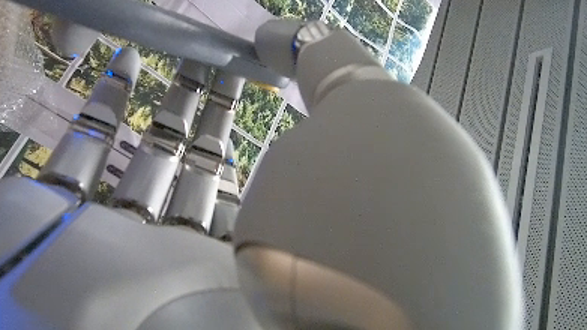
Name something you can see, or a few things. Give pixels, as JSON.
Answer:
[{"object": "grey blades", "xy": [96, 2]}]

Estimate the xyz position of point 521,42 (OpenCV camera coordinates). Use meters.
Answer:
(0.952, -0.489, 1.595)

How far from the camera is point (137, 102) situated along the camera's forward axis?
59.0cm

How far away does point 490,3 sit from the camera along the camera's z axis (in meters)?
1.81

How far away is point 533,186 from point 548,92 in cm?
35.7

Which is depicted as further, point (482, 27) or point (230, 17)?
point (482, 27)

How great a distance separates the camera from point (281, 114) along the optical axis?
737 millimetres

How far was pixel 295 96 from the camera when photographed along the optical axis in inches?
29.88

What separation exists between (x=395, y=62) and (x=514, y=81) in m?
0.89

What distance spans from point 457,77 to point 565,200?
2.439ft

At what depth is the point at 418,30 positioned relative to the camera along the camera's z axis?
98.7cm

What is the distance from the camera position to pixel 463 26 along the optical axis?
1.89 meters

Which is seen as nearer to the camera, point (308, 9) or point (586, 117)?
point (308, 9)

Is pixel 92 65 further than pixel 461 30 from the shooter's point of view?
No

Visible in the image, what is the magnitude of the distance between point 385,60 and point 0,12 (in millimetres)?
811

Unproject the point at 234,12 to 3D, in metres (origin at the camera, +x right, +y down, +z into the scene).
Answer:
(-0.129, -0.307, 0.702)

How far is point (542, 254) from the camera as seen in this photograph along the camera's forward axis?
1.22 meters

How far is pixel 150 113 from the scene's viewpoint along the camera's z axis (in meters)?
0.60
